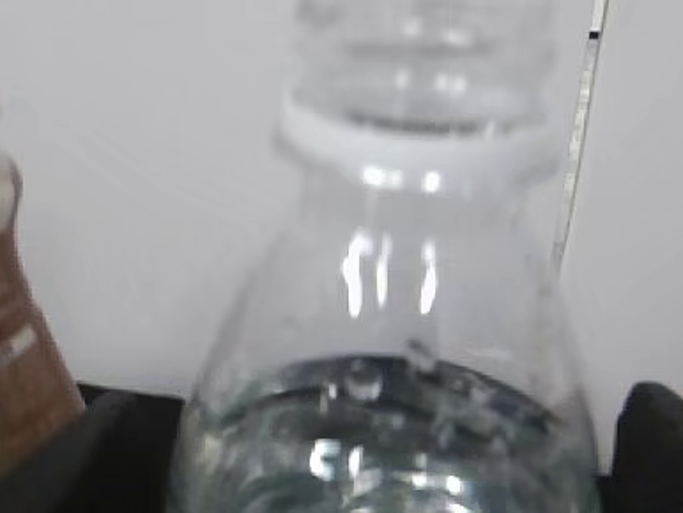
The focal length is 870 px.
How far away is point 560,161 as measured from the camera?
0.26 m

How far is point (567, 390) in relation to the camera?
28.8 cm

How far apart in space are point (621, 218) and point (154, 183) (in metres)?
0.15

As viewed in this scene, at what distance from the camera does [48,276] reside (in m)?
0.32

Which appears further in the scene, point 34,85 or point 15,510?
point 34,85

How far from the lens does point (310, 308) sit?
303 millimetres

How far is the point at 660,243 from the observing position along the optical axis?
265 mm

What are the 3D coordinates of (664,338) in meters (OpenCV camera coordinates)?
(0.105, 0.027, 0.276)

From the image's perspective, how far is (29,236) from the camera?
318 millimetres

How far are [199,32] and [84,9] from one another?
38mm

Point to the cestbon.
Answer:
[384,490]

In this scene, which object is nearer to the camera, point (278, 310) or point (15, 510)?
point (15, 510)

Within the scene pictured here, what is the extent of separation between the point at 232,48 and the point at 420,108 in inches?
2.41

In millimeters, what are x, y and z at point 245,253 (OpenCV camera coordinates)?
(-33, -1, 300)

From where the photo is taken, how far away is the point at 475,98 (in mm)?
262

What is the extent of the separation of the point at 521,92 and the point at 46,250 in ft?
0.57

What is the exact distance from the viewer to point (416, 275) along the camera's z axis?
289 mm
